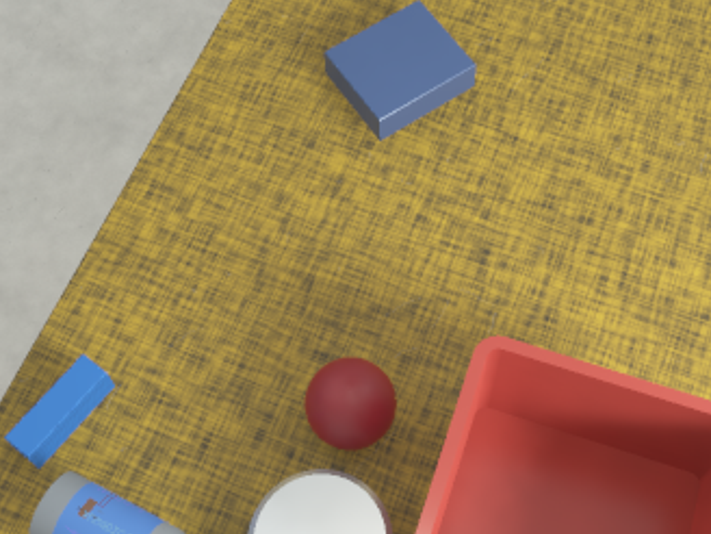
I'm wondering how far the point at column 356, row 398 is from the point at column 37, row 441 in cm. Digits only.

19.8

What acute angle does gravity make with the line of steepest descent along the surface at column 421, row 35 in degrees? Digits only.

90

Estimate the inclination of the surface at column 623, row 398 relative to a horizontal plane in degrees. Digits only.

89

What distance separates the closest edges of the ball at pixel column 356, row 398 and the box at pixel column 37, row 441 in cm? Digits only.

12.7

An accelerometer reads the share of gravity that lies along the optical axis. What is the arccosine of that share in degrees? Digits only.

25

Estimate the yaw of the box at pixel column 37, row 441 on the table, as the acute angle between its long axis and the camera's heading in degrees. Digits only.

42

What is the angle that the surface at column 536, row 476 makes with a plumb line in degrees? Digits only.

90

